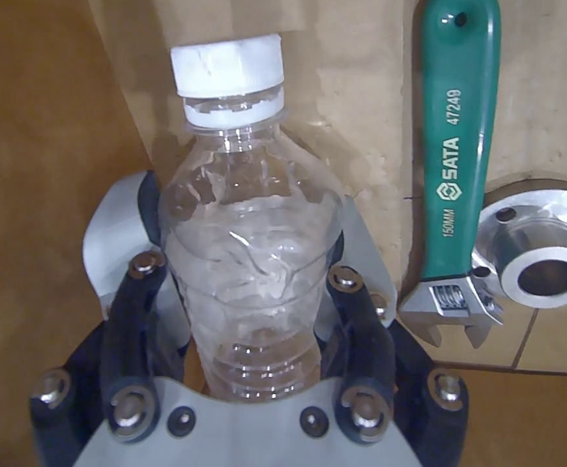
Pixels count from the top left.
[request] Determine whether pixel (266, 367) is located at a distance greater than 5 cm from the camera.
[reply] Yes
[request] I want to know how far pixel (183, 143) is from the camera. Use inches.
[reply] Estimated at 5.8 in.
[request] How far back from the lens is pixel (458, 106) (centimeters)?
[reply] It's 11.0 cm away.
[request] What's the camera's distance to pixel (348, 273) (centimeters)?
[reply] It's roughly 9.7 cm from the lens.
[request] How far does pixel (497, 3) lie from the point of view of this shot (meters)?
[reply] Approximately 0.092 m.
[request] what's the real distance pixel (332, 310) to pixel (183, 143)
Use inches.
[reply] Close to 4.2 in.
